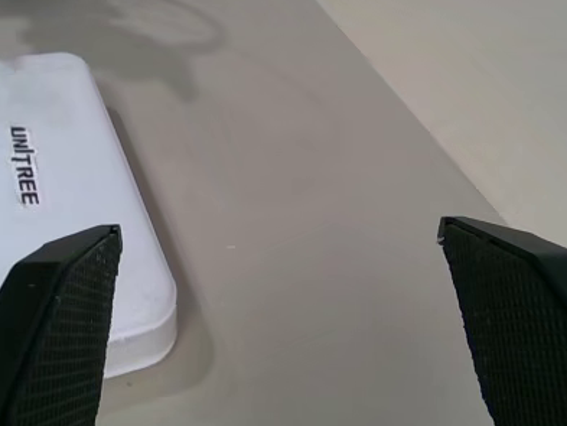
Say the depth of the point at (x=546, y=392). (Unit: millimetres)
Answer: Roughly 73 millimetres from the viewpoint.
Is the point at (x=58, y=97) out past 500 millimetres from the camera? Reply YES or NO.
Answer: NO
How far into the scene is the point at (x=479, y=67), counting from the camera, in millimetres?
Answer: 423 millimetres or so.
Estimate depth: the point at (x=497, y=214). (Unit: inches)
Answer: That's 11.9 inches.
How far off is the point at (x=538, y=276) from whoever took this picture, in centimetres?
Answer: About 7.6 centimetres from the camera.
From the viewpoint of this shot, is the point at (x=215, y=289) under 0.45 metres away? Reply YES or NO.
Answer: YES
